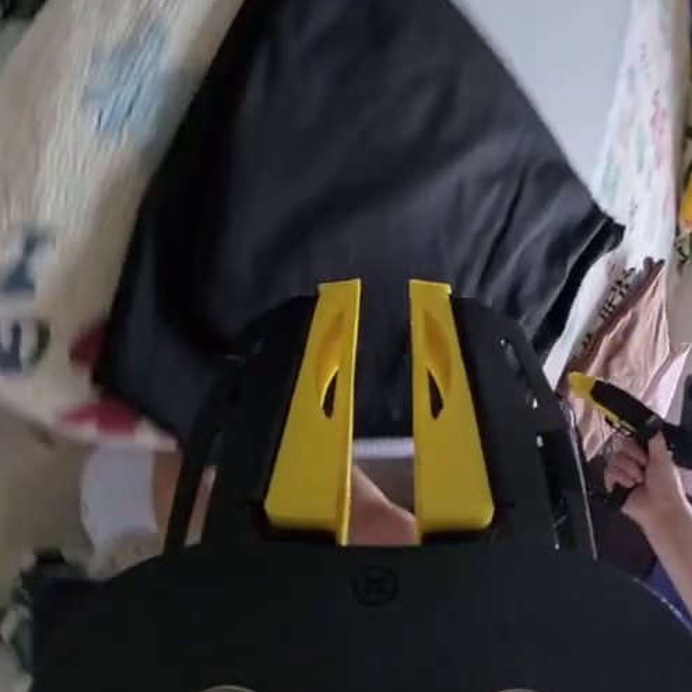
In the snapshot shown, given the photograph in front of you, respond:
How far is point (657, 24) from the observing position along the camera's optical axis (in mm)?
627

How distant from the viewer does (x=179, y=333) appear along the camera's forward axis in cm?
24.1

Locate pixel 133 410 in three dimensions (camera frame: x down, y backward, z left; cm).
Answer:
(4.8, -24.9, 14.5)

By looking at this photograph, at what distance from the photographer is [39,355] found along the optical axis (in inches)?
7.91

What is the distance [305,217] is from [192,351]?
0.384 ft

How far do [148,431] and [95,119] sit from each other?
206 millimetres

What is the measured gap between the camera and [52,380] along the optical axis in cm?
21.1

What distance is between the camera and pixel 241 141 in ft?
0.707

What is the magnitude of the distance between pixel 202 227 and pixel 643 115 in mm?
1012

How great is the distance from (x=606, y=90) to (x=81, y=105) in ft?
2.503

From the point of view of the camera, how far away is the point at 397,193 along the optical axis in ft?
0.931

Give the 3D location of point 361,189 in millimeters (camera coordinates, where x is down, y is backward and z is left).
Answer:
(-114, -271, -10)

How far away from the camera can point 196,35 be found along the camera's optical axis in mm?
186

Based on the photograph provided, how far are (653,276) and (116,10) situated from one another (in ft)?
3.389

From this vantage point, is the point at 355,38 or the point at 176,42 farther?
the point at 355,38

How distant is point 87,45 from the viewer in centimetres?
16.0

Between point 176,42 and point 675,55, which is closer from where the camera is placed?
point 176,42

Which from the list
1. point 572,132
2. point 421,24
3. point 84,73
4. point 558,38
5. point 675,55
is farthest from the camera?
point 675,55

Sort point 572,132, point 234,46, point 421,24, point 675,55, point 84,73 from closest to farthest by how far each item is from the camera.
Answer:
point 84,73 < point 234,46 < point 421,24 < point 572,132 < point 675,55

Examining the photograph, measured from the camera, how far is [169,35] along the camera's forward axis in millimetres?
178

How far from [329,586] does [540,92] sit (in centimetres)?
53.7

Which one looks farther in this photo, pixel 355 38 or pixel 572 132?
pixel 572 132

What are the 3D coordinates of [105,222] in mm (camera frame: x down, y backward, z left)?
(-66, -200, 144)
